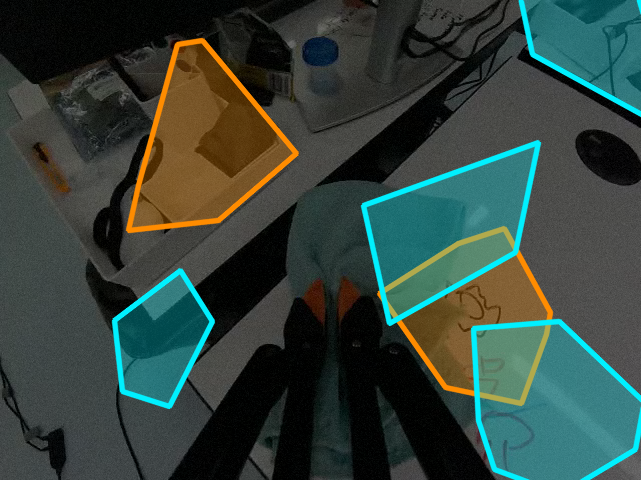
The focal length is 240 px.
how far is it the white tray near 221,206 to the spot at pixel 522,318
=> I'd say 33.6 cm.
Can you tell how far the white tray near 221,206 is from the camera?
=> 28.8 cm.
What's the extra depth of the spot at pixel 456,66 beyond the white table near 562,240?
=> 18.2 cm, approximately.
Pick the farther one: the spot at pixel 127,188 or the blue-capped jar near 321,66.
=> I'd go with the blue-capped jar near 321,66.
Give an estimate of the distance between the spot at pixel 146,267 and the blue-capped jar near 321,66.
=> It's about 37.7 cm.
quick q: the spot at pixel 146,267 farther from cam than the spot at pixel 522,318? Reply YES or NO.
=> YES
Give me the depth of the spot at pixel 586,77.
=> 34.4 cm from the camera.
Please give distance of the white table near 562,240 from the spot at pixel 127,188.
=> Just about 52.2 cm.
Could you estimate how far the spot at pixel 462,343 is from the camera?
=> 21.0 cm or so.
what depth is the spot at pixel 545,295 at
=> It's about 22.7 cm away.
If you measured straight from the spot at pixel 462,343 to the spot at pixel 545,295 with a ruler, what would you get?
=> Somewhere around 10.0 cm.
